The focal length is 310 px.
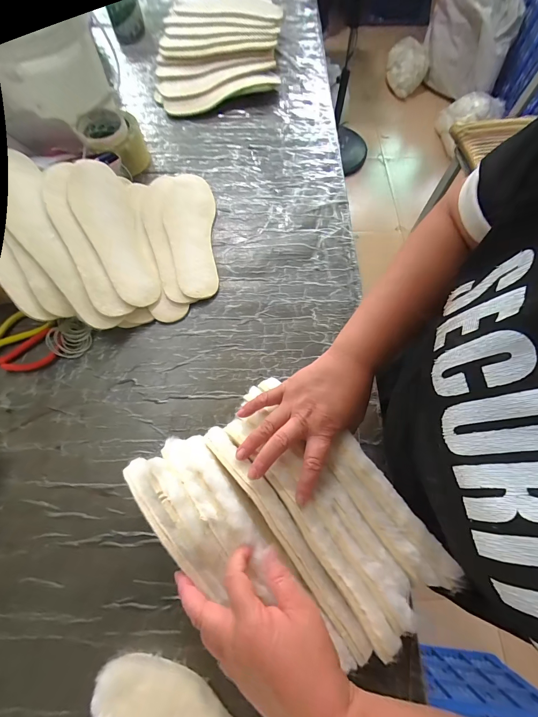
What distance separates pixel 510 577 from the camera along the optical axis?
185 mm

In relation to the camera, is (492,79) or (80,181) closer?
(80,181)

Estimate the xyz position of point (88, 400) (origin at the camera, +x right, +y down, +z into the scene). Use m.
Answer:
(-0.261, 0.061, 0.454)

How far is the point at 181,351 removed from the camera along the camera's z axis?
48.4 cm

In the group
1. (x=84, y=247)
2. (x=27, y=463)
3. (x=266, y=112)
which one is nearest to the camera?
(x=27, y=463)

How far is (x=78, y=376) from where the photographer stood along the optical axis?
1.531 feet

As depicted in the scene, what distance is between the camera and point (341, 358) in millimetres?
331

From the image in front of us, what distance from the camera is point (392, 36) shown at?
1.298 meters

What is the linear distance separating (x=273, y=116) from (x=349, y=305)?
1.540ft

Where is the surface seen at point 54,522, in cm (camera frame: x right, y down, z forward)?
(-27.0, 20.6, 39.4)

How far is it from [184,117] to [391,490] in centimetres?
77.2

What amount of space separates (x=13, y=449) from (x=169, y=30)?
0.871m

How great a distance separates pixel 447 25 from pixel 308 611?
239.8 cm

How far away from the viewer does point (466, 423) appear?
0.707 feet

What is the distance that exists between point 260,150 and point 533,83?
4.863 feet

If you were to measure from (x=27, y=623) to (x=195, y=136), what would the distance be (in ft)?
2.649

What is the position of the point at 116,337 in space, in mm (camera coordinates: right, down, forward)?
(-238, -32, 489)

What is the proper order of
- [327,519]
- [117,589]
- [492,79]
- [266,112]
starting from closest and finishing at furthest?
[327,519] < [117,589] < [266,112] < [492,79]

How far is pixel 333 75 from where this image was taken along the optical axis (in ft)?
4.391

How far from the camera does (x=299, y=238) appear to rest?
553 mm

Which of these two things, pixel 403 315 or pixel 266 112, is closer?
pixel 403 315

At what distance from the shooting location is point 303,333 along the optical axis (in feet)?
1.600
